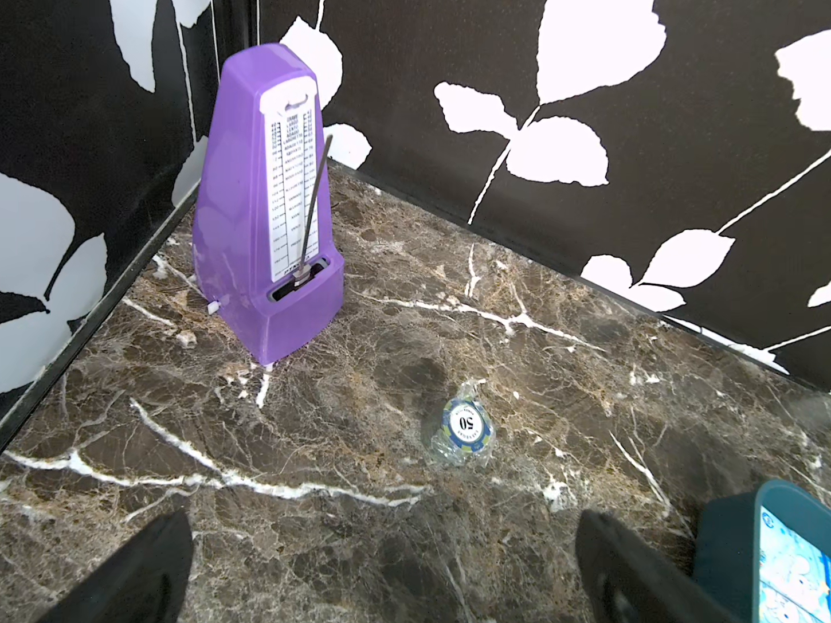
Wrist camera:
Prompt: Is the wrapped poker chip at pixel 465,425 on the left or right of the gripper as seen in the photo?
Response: Should be right.

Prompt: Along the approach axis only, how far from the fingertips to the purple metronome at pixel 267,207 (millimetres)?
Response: Roughly 164 millimetres.

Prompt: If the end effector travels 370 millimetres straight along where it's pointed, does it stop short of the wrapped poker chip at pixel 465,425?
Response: nope

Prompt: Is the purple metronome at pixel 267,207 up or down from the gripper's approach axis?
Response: To aim directly at the purple metronome at pixel 267,207, the end effector must shift, in its own frame, up.

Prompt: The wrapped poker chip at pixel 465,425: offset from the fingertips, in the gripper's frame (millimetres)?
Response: Shift 55 millimetres to the right, 112 millimetres down and 160 millimetres forward.

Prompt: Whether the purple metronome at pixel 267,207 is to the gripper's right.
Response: nope

